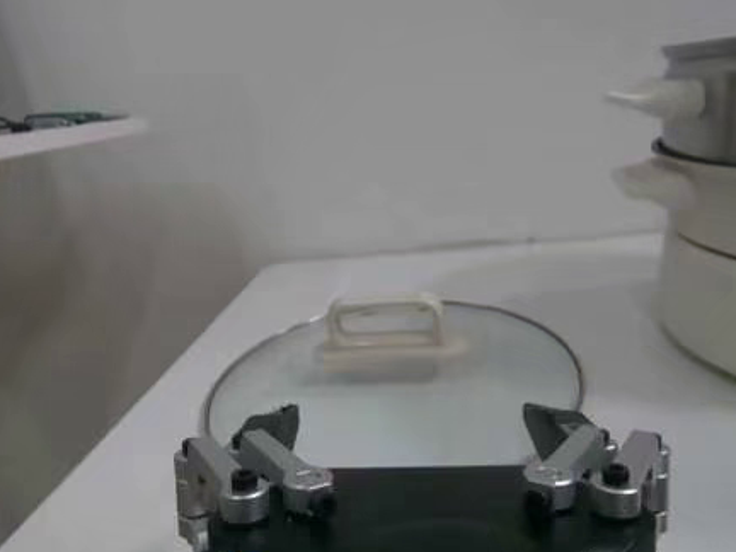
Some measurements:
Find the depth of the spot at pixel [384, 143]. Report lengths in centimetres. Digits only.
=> 71.7
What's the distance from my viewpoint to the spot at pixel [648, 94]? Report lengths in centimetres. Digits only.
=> 36.8
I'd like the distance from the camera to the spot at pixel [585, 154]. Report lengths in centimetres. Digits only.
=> 68.2
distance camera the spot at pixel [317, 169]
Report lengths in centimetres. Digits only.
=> 74.2
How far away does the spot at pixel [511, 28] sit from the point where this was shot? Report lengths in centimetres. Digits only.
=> 64.9
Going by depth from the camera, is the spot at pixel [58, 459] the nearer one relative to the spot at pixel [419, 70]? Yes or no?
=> No
